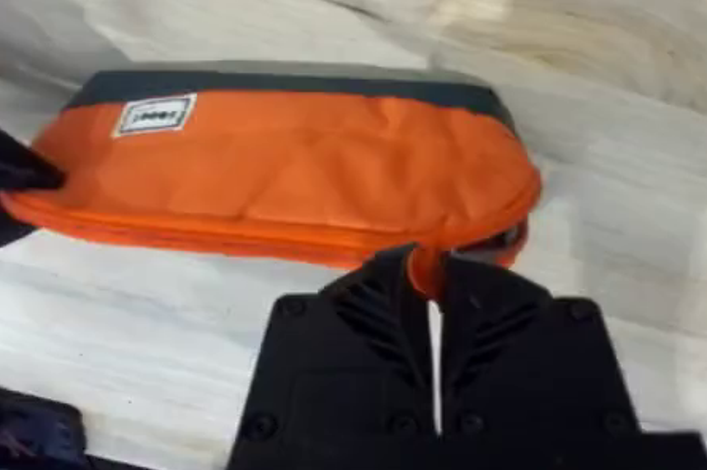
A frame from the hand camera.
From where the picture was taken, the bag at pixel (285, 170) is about 24 centimetres away.
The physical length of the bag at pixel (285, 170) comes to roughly 23 centimetres.
